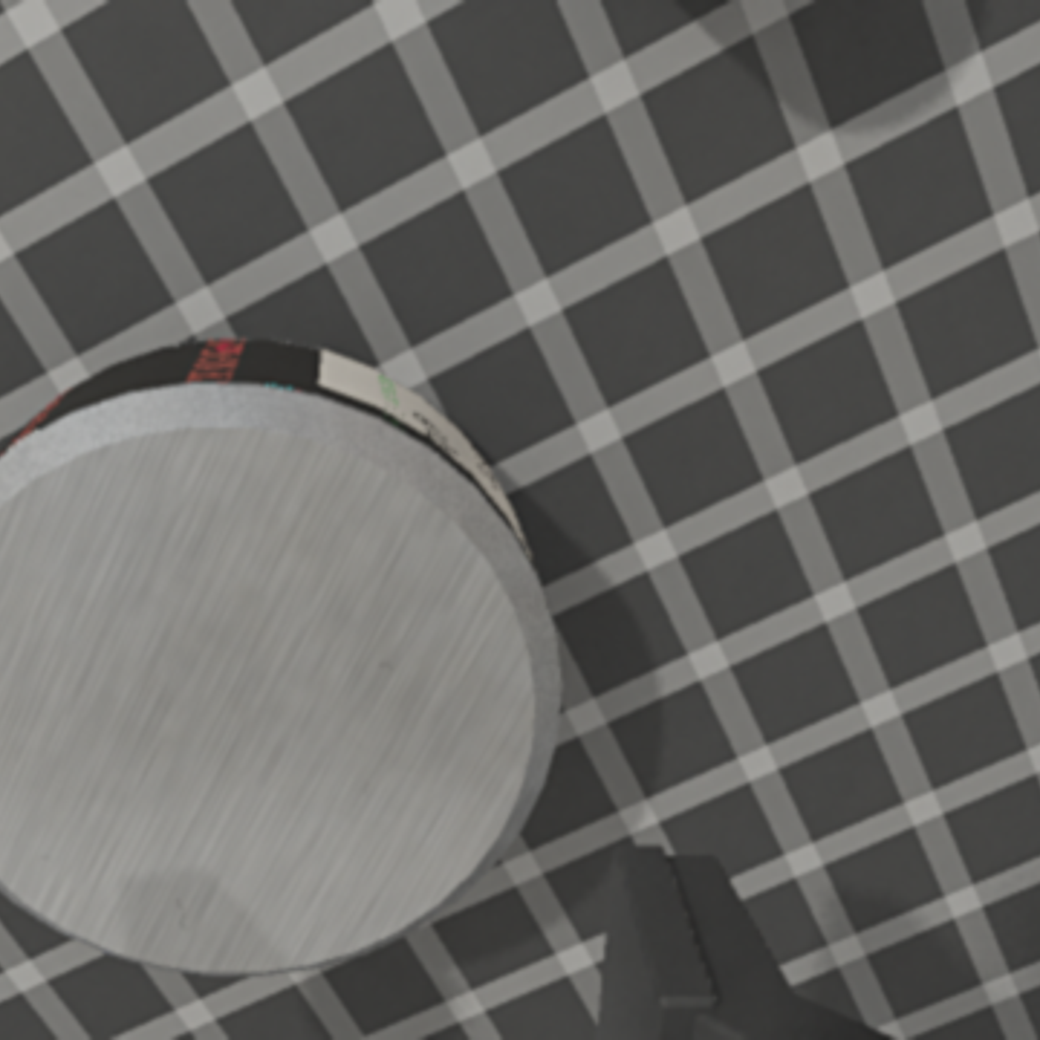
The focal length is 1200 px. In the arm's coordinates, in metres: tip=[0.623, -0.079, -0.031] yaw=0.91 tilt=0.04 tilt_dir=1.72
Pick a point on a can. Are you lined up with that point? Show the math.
Can: pixel (229, 663)
Spot straight below the gripper: (295, 774)
Error right in the image ≈ -0.007 m
Error up in the image ≈ 0.016 m
Image right, in the arm's axes = (cos(yaw), sin(yaw)) = (cos(0.91), sin(0.91)) = (0.614, 0.790)
Image up, in the arm's axes = (-sin(yaw), cos(yaw)) = (-0.790, 0.614)
Move = error right × image right + error up × image up = -0.007 × (0.614, 0.790) + 0.016 × (-0.790, 0.614) = (-0.017, 0.004) m
Target = tip + move = (0.623, -0.079) + (-0.017, 0.004) = (0.606, -0.075) m
Length of the move = √((-0.017)² + 0.004²) = 0.017 m
Lined up (within 0.02 m)? 0.017 < 0.02, so yes
